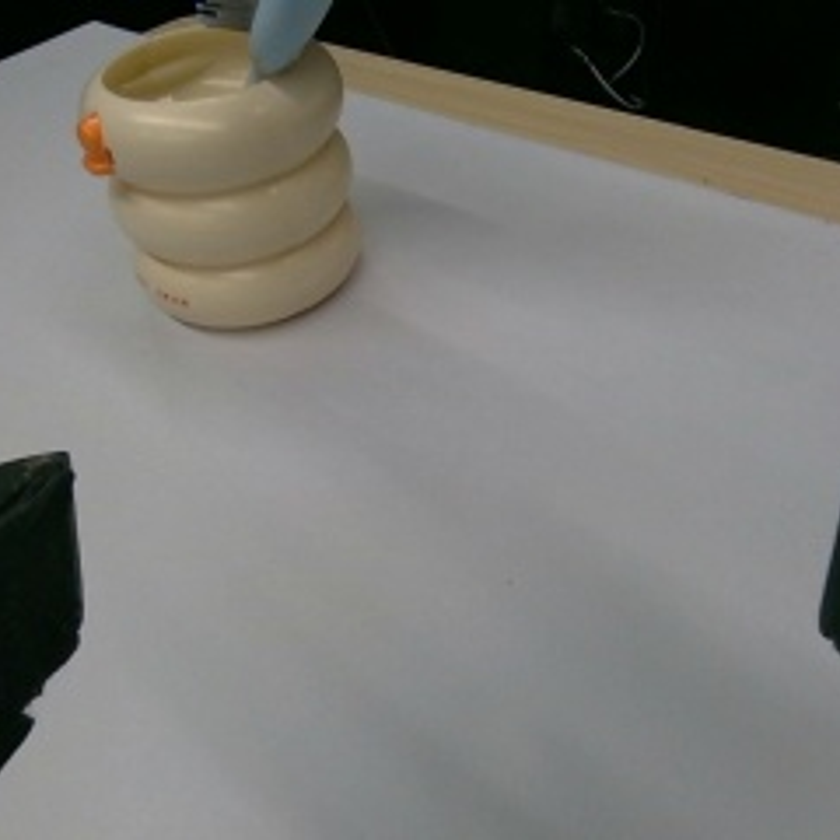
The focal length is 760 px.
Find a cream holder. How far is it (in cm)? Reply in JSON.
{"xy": [222, 148], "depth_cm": 26.8}
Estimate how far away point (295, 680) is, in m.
0.215
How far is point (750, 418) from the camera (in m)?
0.264
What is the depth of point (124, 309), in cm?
35.1
